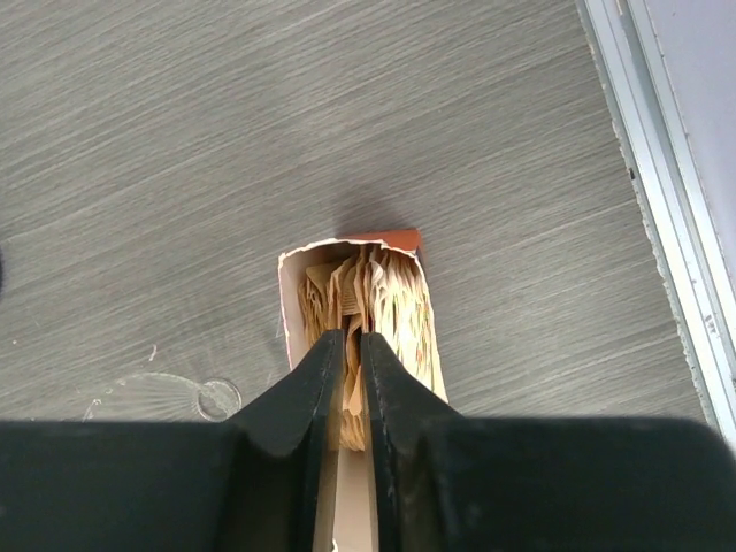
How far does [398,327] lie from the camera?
0.193 meters

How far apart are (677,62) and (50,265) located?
42.7 centimetres

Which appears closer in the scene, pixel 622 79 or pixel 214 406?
pixel 622 79

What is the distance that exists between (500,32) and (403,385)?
27.0 centimetres

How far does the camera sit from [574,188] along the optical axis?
1.002 ft

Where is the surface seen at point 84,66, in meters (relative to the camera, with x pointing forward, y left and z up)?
(0.316, 0.182, 0.135)

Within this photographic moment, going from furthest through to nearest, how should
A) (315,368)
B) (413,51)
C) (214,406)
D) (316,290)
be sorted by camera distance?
1. (214,406)
2. (413,51)
3. (316,290)
4. (315,368)

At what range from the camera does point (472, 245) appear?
314 millimetres

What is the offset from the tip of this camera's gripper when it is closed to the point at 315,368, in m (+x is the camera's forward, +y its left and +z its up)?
(-0.039, 0.006, -0.001)

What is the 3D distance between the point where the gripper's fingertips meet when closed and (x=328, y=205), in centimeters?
18.0

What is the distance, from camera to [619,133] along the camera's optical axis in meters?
0.302

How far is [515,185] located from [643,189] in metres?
0.078

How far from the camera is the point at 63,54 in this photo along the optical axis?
31.5 centimetres

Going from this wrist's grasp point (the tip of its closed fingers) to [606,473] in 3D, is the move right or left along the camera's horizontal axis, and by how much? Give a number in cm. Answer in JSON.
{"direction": "right", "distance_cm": 2.1}

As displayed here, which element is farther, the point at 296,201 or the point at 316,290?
the point at 296,201

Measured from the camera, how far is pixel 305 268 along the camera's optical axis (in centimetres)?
19.7

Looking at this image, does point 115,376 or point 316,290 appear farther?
point 115,376

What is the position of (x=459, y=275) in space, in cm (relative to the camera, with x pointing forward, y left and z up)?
(31.6, -5.8, 0.0)

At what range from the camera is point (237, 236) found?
323 millimetres

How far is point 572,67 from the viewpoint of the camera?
0.298 metres

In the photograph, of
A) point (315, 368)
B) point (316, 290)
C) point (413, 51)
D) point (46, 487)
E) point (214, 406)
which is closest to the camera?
point (46, 487)

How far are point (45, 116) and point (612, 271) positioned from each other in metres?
0.378

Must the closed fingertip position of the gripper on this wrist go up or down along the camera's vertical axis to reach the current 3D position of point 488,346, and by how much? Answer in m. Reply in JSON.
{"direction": "down", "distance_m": 0.026}

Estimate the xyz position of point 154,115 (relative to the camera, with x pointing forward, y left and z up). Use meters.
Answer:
(0.316, 0.137, 0.103)

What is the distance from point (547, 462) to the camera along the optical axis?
3.2 cm

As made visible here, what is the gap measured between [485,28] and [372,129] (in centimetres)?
8.9

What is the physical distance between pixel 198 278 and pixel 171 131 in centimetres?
9.6
